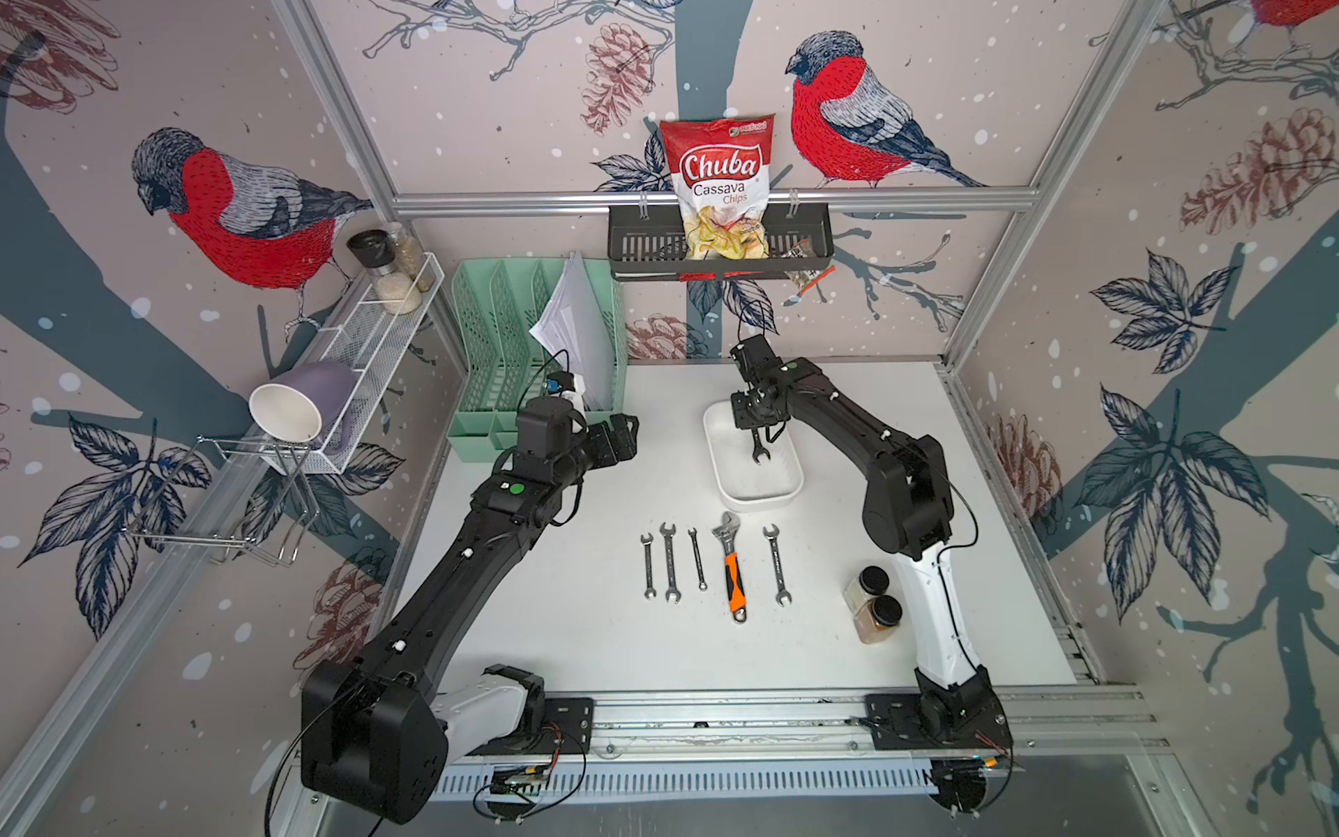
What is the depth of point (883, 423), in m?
0.650
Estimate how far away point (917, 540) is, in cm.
60.5
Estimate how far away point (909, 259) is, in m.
1.105
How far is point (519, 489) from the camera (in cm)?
57.0
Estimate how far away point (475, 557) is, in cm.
49.9
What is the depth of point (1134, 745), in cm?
73.2
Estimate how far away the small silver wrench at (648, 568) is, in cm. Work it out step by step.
Opposite edges: (646, 537), (649, 600)
Physical span ≈ 10.9 cm
Apparent span = √((649 − 646)² + (600 − 537)²) = 63 px
Focal length ≈ 510 px
Depth = focal length × physical span ÷ apparent span = 510 × 10.9 ÷ 63 = 88.2 cm
